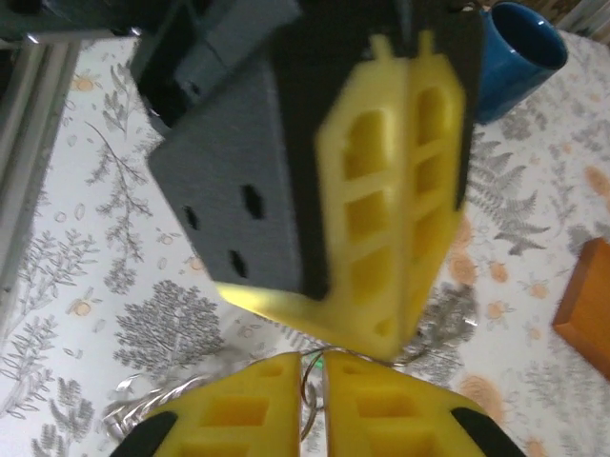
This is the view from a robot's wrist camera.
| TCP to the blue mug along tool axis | 304 mm |
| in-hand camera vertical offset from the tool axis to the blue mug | 49 mm up |
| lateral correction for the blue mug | 191 mm right |
